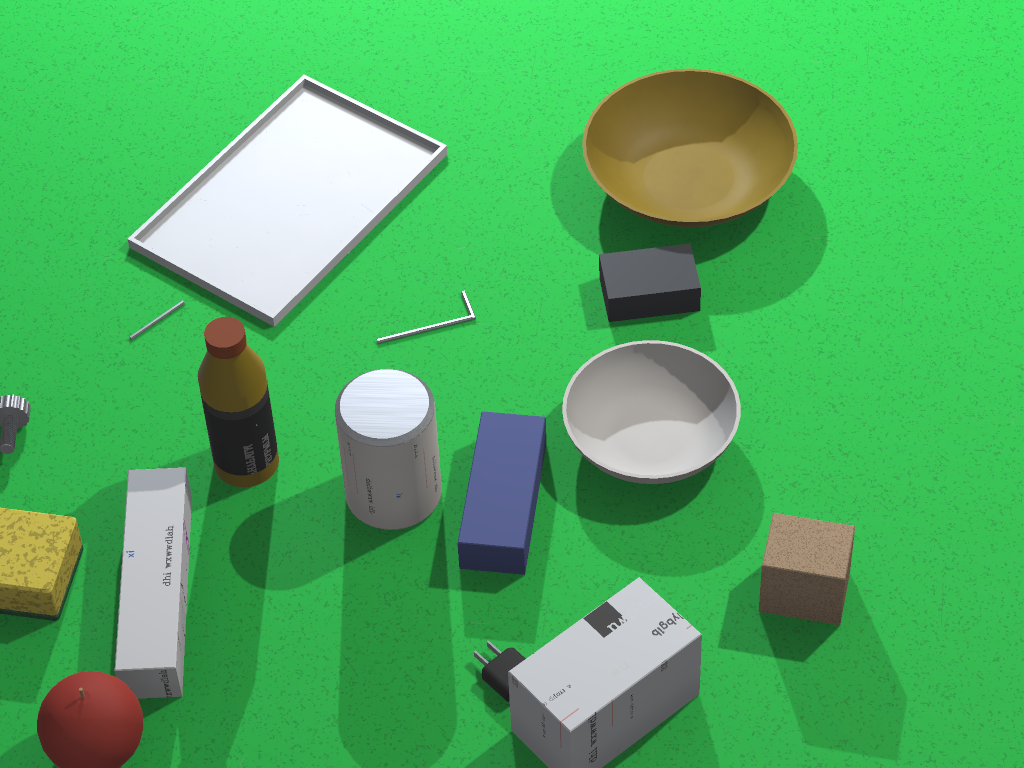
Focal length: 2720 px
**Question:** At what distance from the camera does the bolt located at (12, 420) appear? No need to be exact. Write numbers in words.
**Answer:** seven feet

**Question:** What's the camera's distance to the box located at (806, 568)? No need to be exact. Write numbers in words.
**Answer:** six feet

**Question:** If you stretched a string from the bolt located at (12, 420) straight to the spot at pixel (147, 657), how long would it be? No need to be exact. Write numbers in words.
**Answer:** one foot

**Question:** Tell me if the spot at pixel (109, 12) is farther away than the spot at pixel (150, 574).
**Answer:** yes

